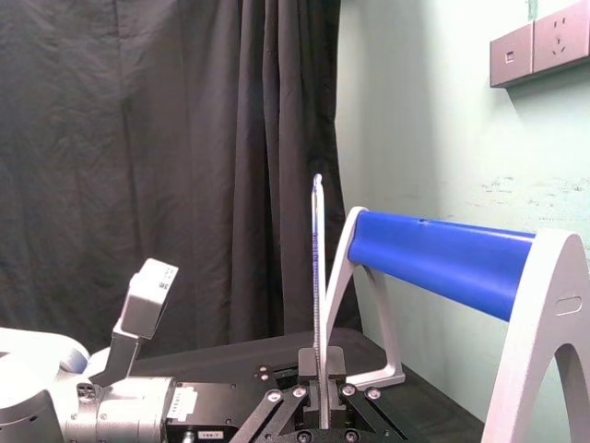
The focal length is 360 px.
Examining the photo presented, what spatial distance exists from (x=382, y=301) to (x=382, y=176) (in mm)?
630

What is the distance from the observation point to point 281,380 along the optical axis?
0.351 metres

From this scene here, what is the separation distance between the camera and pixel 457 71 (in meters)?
0.794

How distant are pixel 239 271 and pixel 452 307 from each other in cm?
56.8

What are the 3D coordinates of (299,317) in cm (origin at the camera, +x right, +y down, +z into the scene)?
(0.1, 22.8, 92.3)

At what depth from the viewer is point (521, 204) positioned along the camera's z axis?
67.8 cm

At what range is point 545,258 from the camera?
0.813 ft

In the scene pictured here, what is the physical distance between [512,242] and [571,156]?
0.436 m

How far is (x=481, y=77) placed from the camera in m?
0.738

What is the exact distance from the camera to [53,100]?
1.105m

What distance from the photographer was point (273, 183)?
0.980m

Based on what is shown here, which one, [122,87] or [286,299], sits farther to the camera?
[122,87]

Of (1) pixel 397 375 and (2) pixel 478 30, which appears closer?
(1) pixel 397 375

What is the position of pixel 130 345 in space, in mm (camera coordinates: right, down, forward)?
(-121, 85, 260)

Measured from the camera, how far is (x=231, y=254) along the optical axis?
1.117 metres

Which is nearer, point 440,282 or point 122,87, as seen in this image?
point 440,282

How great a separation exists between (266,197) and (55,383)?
78.1 centimetres
